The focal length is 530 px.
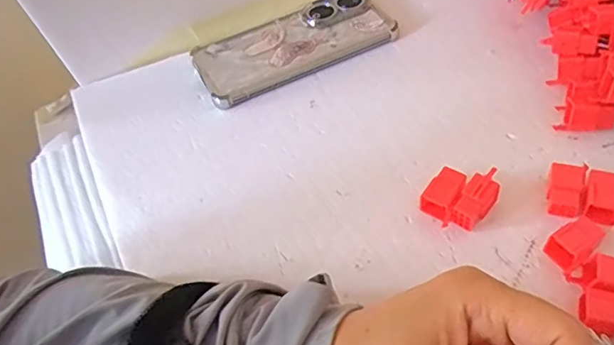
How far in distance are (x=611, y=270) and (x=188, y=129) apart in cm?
30.7

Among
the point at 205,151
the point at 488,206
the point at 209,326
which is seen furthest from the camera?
the point at 205,151

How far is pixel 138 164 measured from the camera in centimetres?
40.5

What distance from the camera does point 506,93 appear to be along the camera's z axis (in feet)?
1.288

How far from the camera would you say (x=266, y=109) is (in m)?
0.423

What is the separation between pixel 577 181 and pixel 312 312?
0.192 meters

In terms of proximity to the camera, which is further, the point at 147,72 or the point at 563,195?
the point at 147,72

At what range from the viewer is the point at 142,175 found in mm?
397

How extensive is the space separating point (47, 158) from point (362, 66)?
0.869 feet

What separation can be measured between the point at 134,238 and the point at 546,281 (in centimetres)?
26.0

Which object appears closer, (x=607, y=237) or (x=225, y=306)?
(x=225, y=306)

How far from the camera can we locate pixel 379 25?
0.444 meters

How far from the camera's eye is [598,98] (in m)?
0.337

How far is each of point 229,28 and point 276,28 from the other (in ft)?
0.194

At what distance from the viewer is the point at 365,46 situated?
0.444 m

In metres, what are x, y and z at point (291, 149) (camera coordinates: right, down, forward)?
(-0.011, -0.017, 0.392)

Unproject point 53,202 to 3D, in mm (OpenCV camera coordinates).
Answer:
(-187, 22, 419)

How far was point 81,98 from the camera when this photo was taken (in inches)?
18.70

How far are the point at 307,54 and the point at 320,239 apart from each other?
175 mm

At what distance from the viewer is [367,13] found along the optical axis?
17.95 inches

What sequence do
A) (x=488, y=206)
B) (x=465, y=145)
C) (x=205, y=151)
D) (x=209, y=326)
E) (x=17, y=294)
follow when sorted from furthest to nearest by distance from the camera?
(x=205, y=151) > (x=465, y=145) > (x=488, y=206) > (x=17, y=294) > (x=209, y=326)

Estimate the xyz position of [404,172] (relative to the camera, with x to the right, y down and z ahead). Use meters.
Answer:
(0.067, 0.000, 0.358)

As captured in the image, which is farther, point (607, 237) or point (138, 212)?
point (138, 212)
